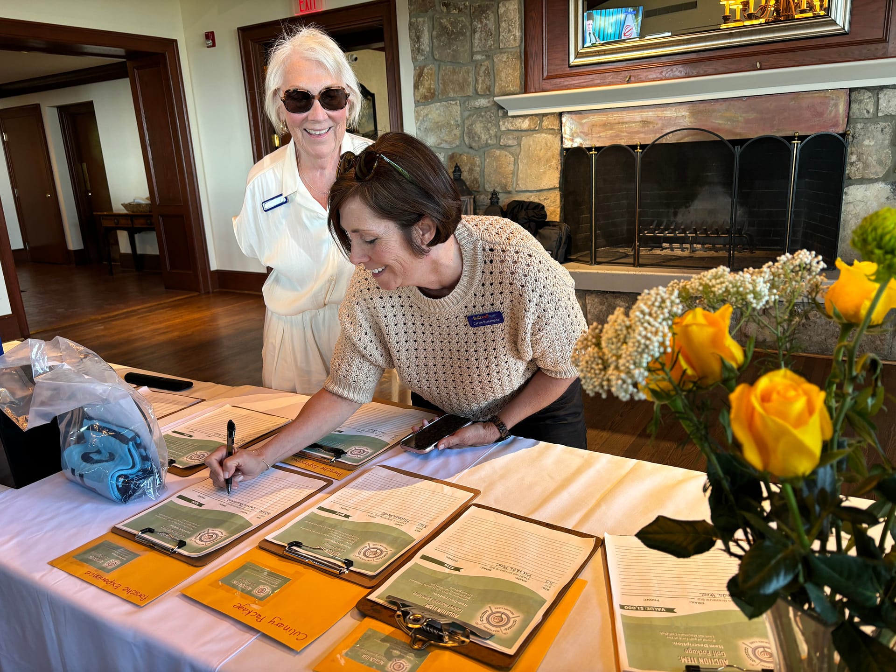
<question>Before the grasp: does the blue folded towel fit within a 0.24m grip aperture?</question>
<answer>yes</answer>
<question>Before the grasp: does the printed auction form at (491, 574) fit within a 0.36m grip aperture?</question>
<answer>yes</answer>
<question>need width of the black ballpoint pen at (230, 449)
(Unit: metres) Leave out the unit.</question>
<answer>0.01</answer>
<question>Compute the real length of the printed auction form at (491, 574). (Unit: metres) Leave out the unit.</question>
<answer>0.29</answer>
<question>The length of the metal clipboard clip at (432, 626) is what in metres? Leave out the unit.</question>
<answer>0.13</answer>
